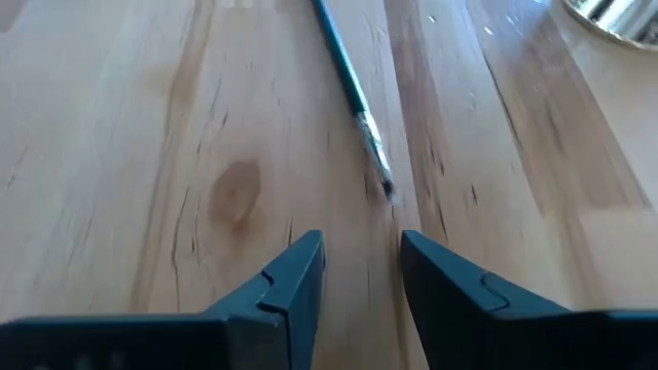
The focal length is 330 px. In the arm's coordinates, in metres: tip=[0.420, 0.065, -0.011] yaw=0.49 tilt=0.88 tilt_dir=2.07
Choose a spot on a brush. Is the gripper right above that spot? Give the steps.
Brush: pixel (352, 98)
Going straight down, the gripper lands at: (366, 243)
Offset right in the image: about -0.004 m
Offset up in the image: about 0.052 m
Image right, in the arm's axes = (cos(yaw), sin(yaw)) = (cos(0.49), sin(0.49)) = (0.882, 0.471)
Image up, in the arm's axes = (-sin(yaw), cos(yaw)) = (-0.471, 0.882)
Move = offset right * image right + offset up * image up = -0.004 * (0.882, 0.471) + 0.052 * (-0.471, 0.882) = (-0.028, 0.044) m
Goal = tip + move = (0.420, 0.065) + (-0.028, 0.044) = (0.392, 0.109) m
Length of the move = sqrt((-0.028)^2 + 0.044^2) = 0.052 m
Lined up (within 0.02 m)? 0.052 >= 0.02, so no
